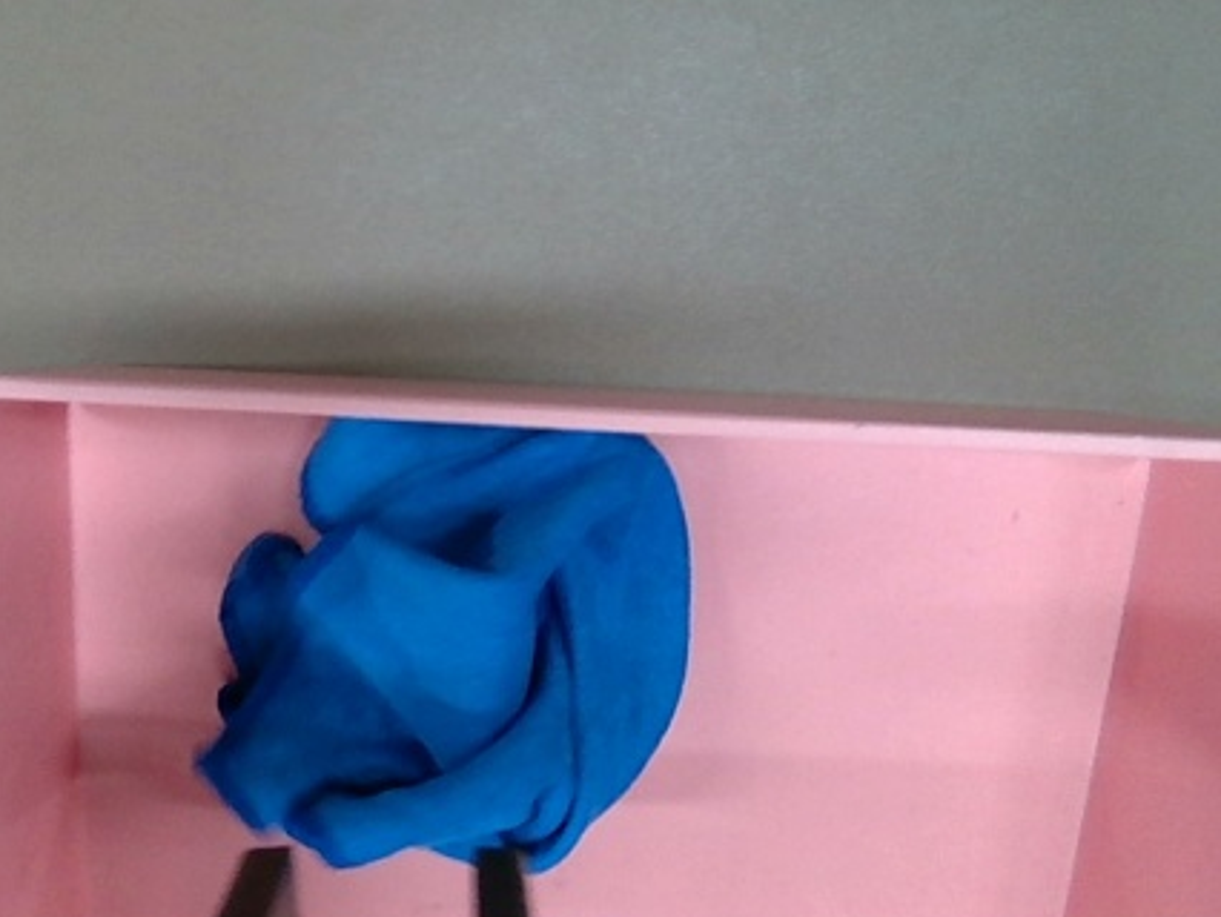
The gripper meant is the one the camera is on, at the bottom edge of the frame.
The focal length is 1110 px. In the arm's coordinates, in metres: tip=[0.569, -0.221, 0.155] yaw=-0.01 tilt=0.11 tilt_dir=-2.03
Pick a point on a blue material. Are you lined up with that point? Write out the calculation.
Blue material: pixel (457, 686)
Spot straight below the gripper: (429, 637)
Error right in the image ≈ 0.007 m
Error up in the image ≈ -0.012 m
Image right, in the arm's axes = (cos(yaw), sin(yaw)) = (cos(-0.01), sin(-0.01)) = (1.000, -0.010)
Image up, in the arm's axes = (-sin(yaw), cos(yaw)) = (0.010, 1.000)
Move = error right * image right + error up * image up = 0.007 * (1.000, -0.010) + (-0.012) * (0.010, 1.000) = (0.007, -0.012) m
Goal = tip + move = (0.569, -0.221) + (0.007, -0.012) = (0.576, -0.233) m
Distance to move = sqrt(0.007^2 + (-0.012)^2) = 0.014 m
Lined up (within 0.02 m)? 0.014 < 0.02, so yes
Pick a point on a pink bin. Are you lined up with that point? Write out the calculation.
Pink bin: pixel (998, 795)
Spot straight below the gripper: (429, 637)
Error right in the image ≈ 0.169 m
Error up in the image ≈ -0.063 m
Image right, in the arm's axes = (cos(yaw), sin(yaw)) = (cos(-0.01), sin(-0.01)) = (1.000, -0.010)
Image up, in the arm's axes = (-sin(yaw), cos(yaw)) = (0.010, 1.000)
Move = error right * image right + error up * image up = 0.169 * (1.000, -0.010) + (-0.063) * (0.010, 1.000) = (0.168, -0.065) m
Goal = tip + move = (0.569, -0.221) + (0.168, -0.065) = (0.737, -0.286) m
Distance to move = sqrt(0.168^2 + (-0.065)^2) = 0.180 m
Lined up (within 0.02 m)? 0.180 >= 0.02, so no
